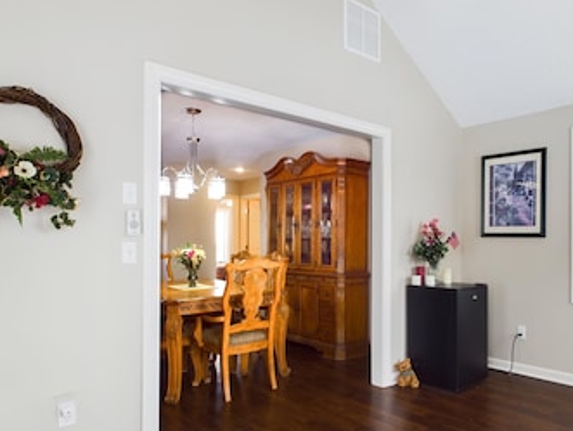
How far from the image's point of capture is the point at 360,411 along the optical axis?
130 inches

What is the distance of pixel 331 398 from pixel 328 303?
1.55 metres

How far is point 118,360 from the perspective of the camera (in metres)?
2.65

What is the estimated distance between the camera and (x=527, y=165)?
13.2 feet

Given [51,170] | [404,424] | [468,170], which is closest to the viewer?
[51,170]

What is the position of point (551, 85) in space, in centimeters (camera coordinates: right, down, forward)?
(227, -111, 368)

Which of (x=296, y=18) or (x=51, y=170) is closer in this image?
(x=51, y=170)

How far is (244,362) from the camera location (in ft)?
15.9

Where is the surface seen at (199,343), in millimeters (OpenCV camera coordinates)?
(-698, 1114, 4115)

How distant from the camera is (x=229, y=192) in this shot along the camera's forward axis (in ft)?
29.2

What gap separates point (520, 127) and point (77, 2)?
354cm

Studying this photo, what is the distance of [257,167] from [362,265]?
3144 millimetres

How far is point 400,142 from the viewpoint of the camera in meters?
4.07

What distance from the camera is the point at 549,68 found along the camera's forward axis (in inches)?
140

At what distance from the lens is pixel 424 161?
14.0 ft

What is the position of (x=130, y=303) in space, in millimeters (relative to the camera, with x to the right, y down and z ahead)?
(-810, 492, 2693)

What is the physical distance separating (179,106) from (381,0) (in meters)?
2.41

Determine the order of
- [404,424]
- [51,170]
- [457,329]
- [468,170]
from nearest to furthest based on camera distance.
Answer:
[51,170]
[404,424]
[457,329]
[468,170]

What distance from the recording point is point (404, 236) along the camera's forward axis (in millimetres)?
4037

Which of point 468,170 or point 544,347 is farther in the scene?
point 468,170

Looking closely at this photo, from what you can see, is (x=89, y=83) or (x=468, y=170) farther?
(x=468, y=170)

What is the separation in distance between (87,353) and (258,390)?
68.2 inches

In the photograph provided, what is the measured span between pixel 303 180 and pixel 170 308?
240 cm
